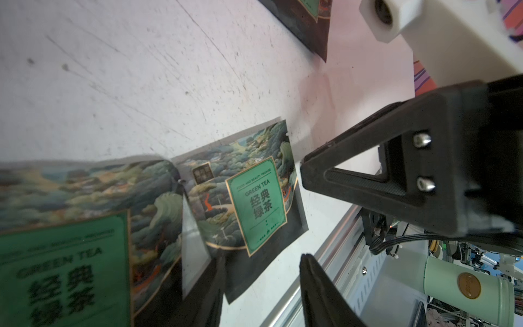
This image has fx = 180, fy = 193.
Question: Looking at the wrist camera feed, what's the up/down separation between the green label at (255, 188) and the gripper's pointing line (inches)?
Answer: 0.8 in up.

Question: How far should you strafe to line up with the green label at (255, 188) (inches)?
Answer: 0.2 in left.

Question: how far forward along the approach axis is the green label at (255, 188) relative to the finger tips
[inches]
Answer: 1.4 in.

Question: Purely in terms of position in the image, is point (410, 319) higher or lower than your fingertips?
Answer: Lower.

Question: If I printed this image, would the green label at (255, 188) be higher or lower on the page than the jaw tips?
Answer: Higher.

